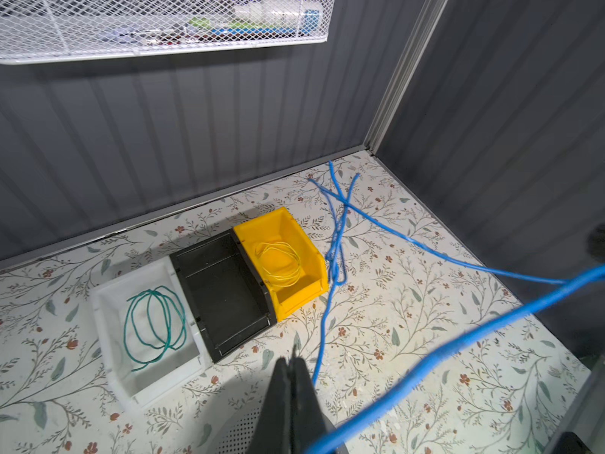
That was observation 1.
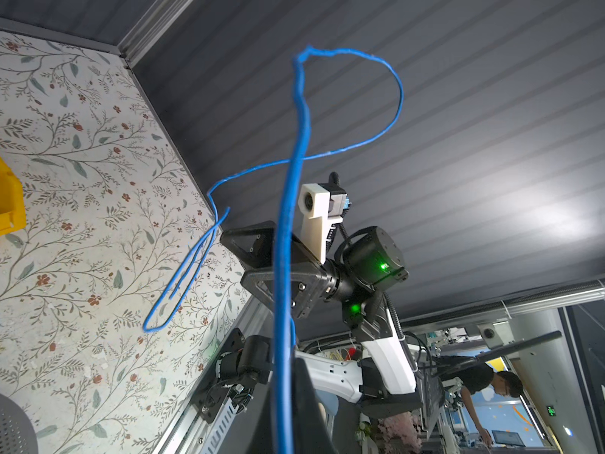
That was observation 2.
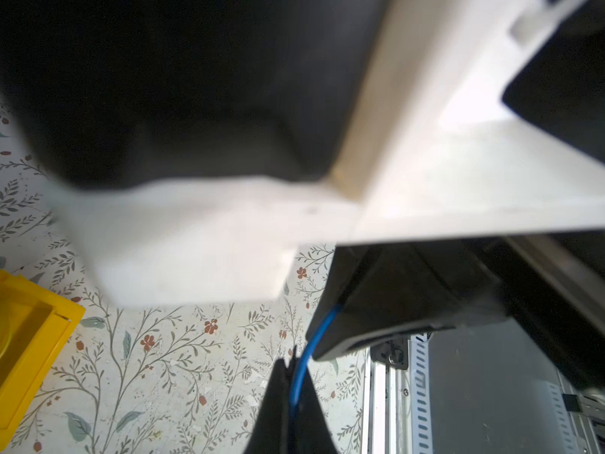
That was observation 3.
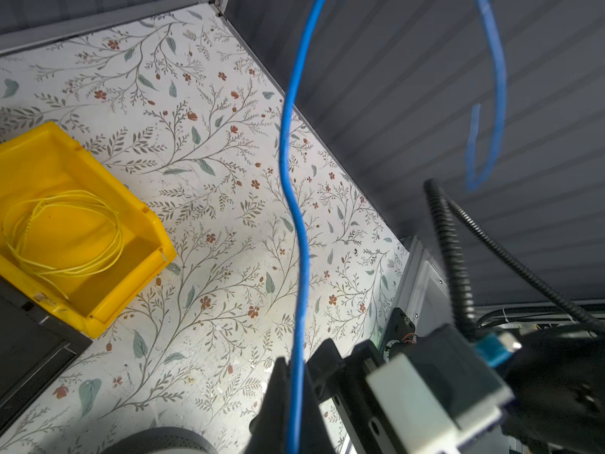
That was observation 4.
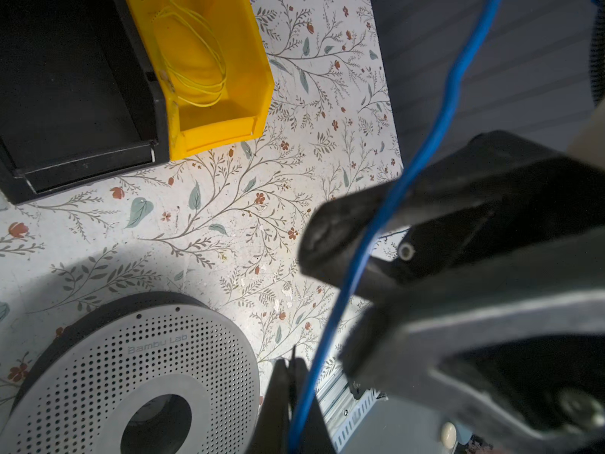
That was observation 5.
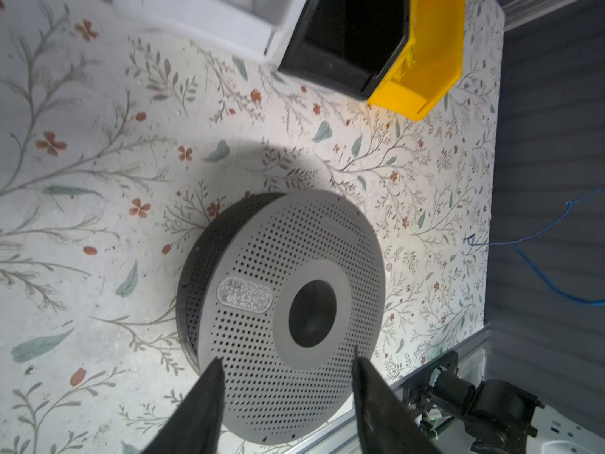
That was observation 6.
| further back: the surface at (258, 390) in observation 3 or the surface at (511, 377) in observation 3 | The surface at (511, 377) in observation 3. |
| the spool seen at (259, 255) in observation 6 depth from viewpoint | 18.2cm. |
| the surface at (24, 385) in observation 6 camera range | 15.5cm. |
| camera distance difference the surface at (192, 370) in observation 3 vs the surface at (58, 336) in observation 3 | 6.6cm. |
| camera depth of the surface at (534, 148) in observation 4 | 46.7cm. |
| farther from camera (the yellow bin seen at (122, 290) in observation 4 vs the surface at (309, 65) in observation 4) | The surface at (309, 65) in observation 4. |
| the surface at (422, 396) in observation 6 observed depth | 47.9cm. |
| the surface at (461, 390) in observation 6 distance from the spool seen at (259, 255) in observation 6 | 48.9cm. |
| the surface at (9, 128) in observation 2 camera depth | 38.5cm. |
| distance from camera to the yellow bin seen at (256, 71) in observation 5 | 28.1cm. |
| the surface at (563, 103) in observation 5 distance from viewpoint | 46.4cm. |
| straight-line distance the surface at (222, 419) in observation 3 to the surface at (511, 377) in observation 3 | 58.2cm. |
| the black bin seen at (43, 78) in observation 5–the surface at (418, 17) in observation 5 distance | 66.3cm. |
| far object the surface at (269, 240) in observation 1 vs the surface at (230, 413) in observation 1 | The surface at (269, 240) in observation 1. |
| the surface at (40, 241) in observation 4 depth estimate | 27.1cm. |
